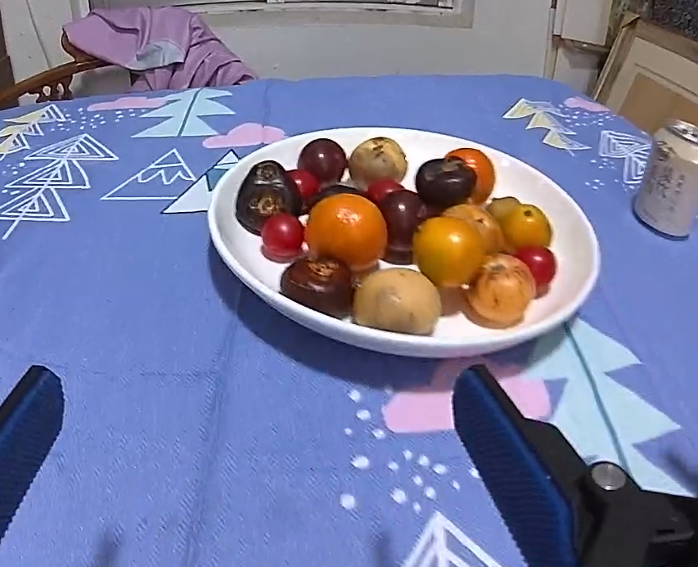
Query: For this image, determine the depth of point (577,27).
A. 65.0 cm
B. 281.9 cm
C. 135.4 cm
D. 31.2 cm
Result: C.
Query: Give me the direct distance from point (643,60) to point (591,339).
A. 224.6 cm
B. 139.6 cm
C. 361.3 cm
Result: B.
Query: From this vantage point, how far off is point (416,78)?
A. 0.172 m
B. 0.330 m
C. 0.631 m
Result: C.
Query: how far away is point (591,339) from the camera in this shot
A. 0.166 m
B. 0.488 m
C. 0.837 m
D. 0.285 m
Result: D.
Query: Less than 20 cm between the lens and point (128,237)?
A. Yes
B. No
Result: B.
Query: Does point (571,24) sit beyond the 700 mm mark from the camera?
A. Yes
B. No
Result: A.
